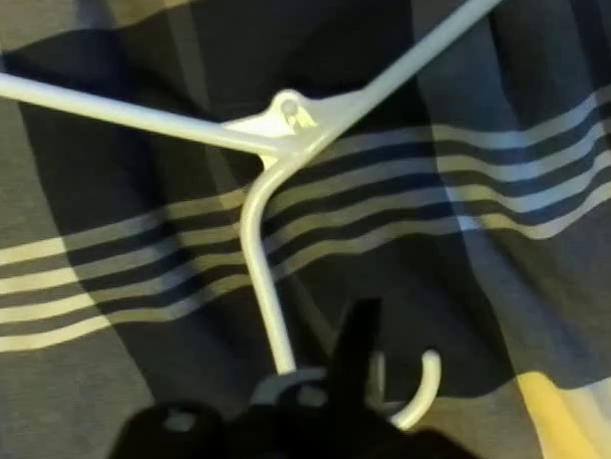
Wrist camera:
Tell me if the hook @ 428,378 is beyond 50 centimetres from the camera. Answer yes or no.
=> no
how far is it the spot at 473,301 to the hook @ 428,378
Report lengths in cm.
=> 3.2 centimetres
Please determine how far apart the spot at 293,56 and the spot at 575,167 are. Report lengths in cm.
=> 9.9 centimetres
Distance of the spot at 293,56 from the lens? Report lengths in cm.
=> 23.9 centimetres
